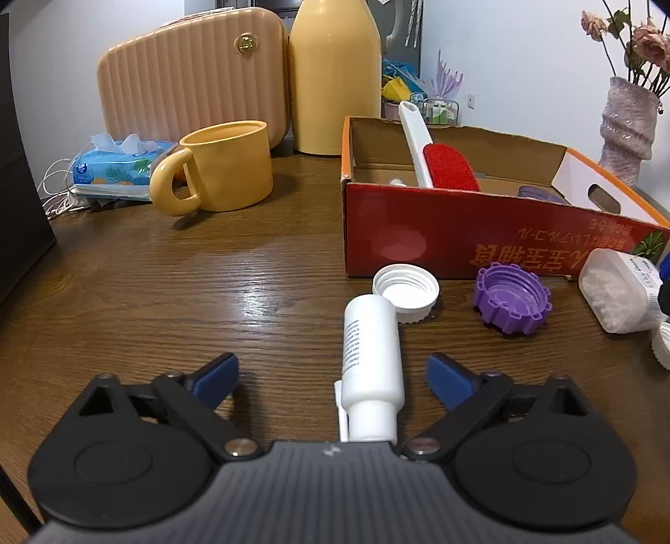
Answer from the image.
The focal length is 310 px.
(1) Find the depth of point (x=264, y=527). Roughly is fine. Say it as you would aloud.
Solution: thirty-seven millimetres
(2) Camera-to-point (x=525, y=265) range? Roughly is fine. Say it as you would aloud.
Solution: two hundred one millimetres
(3) Of the two, point (x=334, y=318) and point (x=317, y=372), which one is farther back?
Solution: point (x=334, y=318)
(4) Give me the range from the camera to point (x=325, y=240). Roughly is fine. Say it as you would aloud.
Solution: two hundred fifty-nine millimetres
(5) Which object, point (x=299, y=233) or point (x=457, y=222), has more distance to the camera?
Solution: point (x=299, y=233)
(6) From point (x=299, y=233), how far is point (x=334, y=318)? Roughly is fine. Say it as you would aloud.
Solution: one hundred six millimetres
(7) I'm wondering how far point (x=264, y=527) is from point (x=317, y=372). Roughly is fine. Say it as you would aloud.
Solution: one hundred twenty-five millimetres
(8) I want to know how far point (x=525, y=265) is from point (x=325, y=240). Roughly is fine. Say it as you would aloud.
Solution: one hundred sixty-two millimetres
